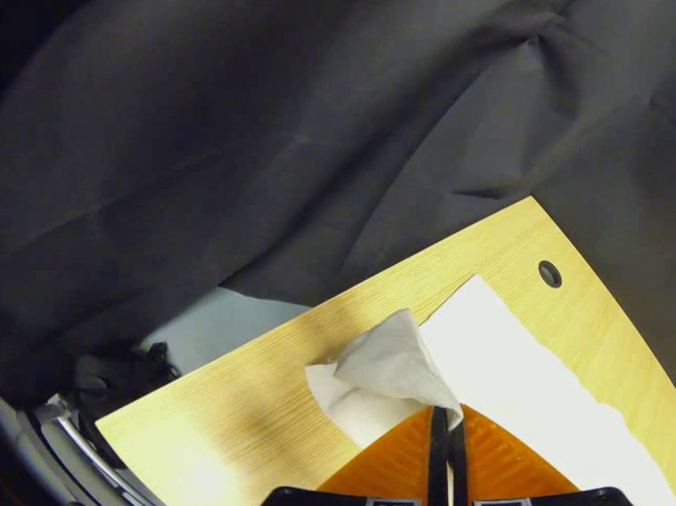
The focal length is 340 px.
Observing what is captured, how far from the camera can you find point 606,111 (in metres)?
0.353

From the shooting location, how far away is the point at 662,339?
405 mm

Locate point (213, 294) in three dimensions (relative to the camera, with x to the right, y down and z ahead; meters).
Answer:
(-0.393, 0.133, 0.965)

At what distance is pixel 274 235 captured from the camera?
2.376 feet

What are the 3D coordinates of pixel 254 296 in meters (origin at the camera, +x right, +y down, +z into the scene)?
(-0.266, 0.145, 1.002)

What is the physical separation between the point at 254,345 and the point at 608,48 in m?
0.632

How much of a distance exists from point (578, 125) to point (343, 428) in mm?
582

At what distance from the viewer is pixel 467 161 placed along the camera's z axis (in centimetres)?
50.1

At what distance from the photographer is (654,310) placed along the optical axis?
1.353 feet

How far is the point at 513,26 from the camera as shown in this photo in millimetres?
331

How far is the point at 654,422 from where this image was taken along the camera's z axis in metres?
0.317

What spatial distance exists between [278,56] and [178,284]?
59.9cm

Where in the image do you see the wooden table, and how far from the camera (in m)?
(243, 407), 0.242 m

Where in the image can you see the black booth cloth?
[306,98]

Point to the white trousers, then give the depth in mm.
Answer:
(511, 376), 320 mm

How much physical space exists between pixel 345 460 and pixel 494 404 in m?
0.180

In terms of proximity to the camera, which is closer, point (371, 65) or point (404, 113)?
point (371, 65)

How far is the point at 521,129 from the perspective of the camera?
445 mm

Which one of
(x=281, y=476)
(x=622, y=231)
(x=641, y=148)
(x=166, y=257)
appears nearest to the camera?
(x=281, y=476)
